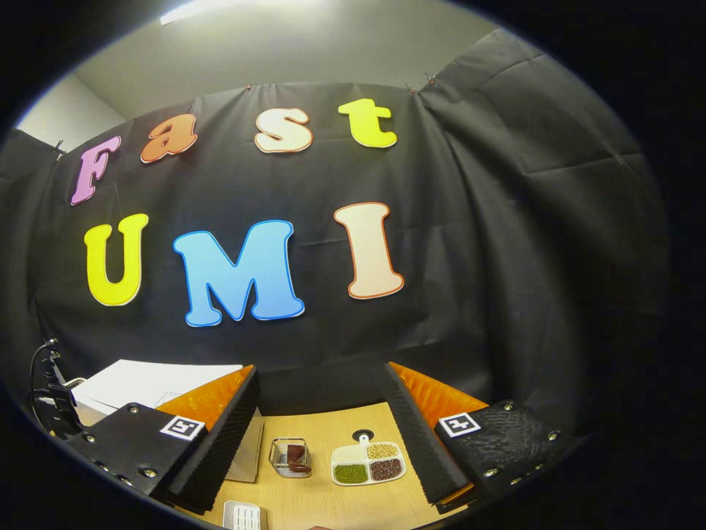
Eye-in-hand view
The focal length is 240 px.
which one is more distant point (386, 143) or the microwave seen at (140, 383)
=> Point (386, 143) lies farther out.
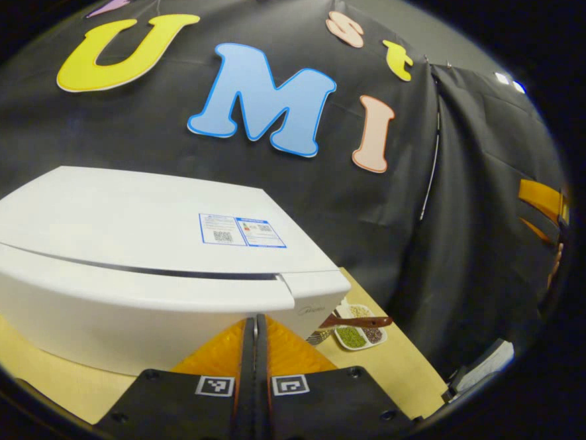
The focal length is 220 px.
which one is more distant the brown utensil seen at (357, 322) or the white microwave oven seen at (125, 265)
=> The brown utensil lies farther out.
